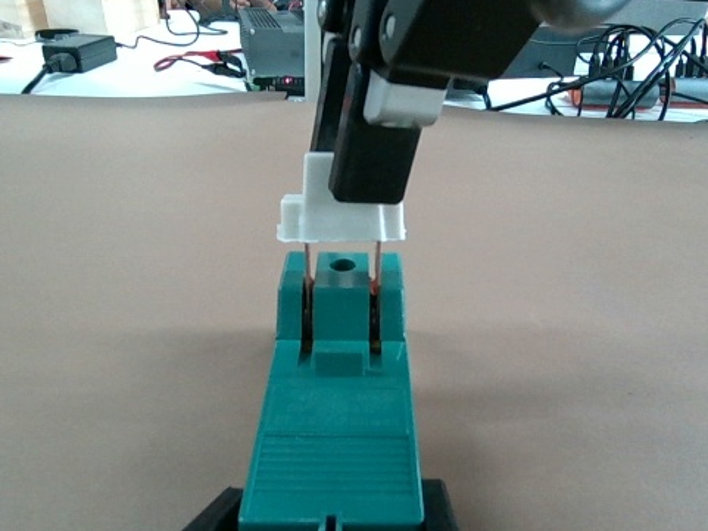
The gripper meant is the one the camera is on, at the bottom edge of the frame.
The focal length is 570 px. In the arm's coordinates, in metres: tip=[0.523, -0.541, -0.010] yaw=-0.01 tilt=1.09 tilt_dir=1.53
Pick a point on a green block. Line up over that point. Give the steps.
Green block: at (336, 439)
Spot straight below the gripper: (332, 511)
Gap right in the image ≈ 0.001 m
Gap up in the image ≈ -0.003 m
Image right, in the arm's axes = (cos(yaw), sin(yaw)) = (cos(-0.01), sin(-0.01)) = (1.000, -0.010)
Image up, in the arm's axes = (-sin(yaw), cos(yaw)) = (0.010, 1.000)
Move = gap right × image right + gap up × image up = 0.001 × (1.000, -0.010) + (-0.003) × (0.010, 1.000) = (0.001, -0.003) m
Goal = tip + move = (0.523, -0.541) + (0.001, -0.003) = (0.524, -0.544) m
Length of the move = √(0.001² + (-0.003)²) = 0.003 m
Lined up to begin with (within 0.02 m)? 0.003 < 0.02, so yes
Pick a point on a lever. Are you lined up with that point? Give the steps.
Lever: at (342, 218)
Spot straight below the gripper: (332, 511)
Gap right in the image ≈ 0.001 m
Gap up in the image ≈ 0.047 m
Image right, in the arm's axes = (cos(yaw), sin(yaw)) = (cos(-0.01), sin(-0.01)) = (1.000, -0.010)
Image up, in the arm's axes = (-sin(yaw), cos(yaw)) = (0.010, 1.000)
Move = gap right × image right + gap up × image up = 0.001 × (1.000, -0.010) + 0.047 × (0.010, 1.000) = (0.001, 0.047) m
Goal = tip + move = (0.523, -0.541) + (0.001, 0.047) = (0.524, -0.494) m
Length of the move = √(0.001² + 0.047²) = 0.047 m
Lined up (within 0.02 m)? 0.047 ≥ 0.02, so no
